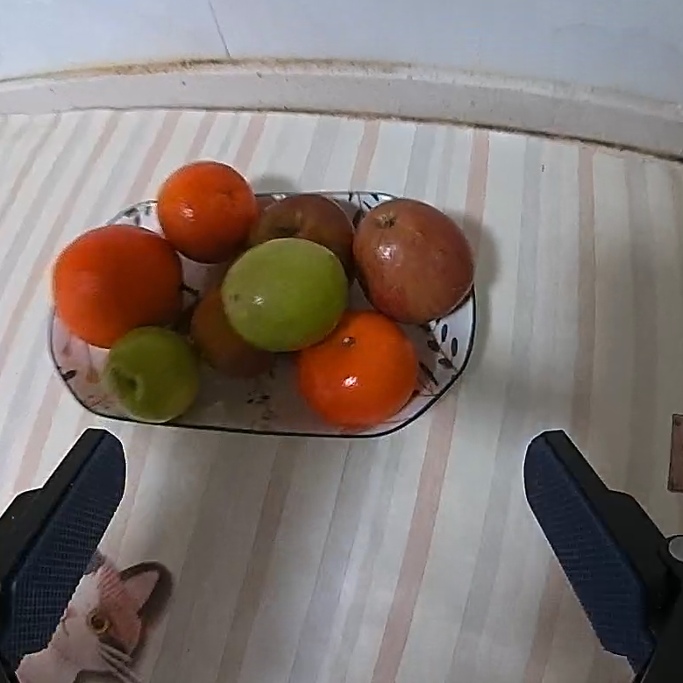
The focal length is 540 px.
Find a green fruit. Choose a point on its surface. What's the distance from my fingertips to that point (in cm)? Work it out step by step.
Where the fingertips would meet: pixel (326, 437), depth ≈ 12.9 cm
Green fruit: pixel (284, 295), depth ≈ 24.4 cm
Ahead = object depth - fingertip depth = 24.4 - 12.9 = 11.5 cm
Right of the fingertips ≈ -1.8 cm
Down from the fingertips ≈ -3.3 cm
Straight-line distance = sqrt(ahead^2 + right^2 + down^2) = sqrt(11.5^2 + (-1.8)^2 + (-3.3)^2) = 12.1 cm
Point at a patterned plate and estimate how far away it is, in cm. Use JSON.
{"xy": [265, 405], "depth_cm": 30.9}
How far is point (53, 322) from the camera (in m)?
0.34
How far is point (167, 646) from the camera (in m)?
0.26
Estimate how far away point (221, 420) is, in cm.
29.8
